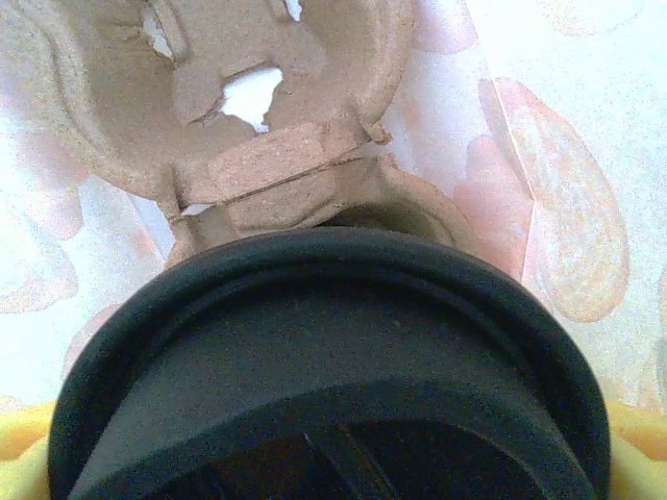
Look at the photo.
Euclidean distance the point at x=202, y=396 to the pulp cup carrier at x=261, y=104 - 0.118 meters
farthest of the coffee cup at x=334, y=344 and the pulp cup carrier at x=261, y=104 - The pulp cup carrier
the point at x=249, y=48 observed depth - 0.142 meters
